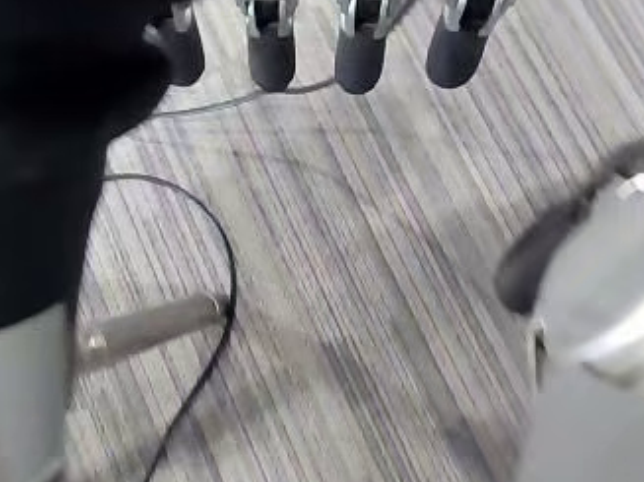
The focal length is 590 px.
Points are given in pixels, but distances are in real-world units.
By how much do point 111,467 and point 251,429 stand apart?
18.8cm

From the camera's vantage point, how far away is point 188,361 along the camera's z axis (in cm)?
69.3

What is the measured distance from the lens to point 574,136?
0.591 meters

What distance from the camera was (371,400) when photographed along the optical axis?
645 mm

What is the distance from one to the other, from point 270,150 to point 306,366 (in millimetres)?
240

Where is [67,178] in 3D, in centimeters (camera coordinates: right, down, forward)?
(-2.8, -0.7, 6.3)

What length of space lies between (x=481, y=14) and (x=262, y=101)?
0.524 m

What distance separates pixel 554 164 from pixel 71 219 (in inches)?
23.17

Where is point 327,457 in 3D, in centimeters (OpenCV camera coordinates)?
(0.4, 22.8, 65.6)

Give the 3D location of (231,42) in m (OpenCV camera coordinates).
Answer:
(-0.105, -0.228, 0.664)

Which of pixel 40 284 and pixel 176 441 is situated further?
pixel 176 441

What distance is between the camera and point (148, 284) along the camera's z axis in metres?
0.701

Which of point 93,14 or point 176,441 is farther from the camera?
point 176,441

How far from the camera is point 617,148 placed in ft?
1.912

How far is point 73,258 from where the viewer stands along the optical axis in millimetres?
80

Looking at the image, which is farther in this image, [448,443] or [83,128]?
[448,443]

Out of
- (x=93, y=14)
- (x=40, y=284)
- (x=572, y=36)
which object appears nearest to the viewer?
(x=93, y=14)

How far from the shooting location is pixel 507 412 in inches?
24.24

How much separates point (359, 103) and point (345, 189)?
9.4 centimetres

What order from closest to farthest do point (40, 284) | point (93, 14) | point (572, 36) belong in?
point (93, 14) → point (40, 284) → point (572, 36)

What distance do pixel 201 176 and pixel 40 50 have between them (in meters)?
0.637

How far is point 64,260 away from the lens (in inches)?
3.01

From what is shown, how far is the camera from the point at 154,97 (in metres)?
0.066
